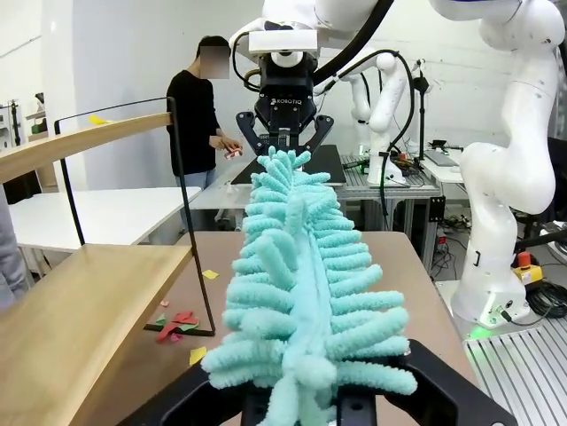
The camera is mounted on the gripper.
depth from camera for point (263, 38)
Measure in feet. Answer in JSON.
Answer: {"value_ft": 1.0}
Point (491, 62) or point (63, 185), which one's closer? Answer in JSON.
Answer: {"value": "point (63, 185)"}
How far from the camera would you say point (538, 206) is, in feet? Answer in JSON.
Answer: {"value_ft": 1.5}
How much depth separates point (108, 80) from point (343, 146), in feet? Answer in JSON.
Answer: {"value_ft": 4.4}
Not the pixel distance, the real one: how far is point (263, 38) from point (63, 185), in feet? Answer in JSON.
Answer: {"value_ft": 5.8}
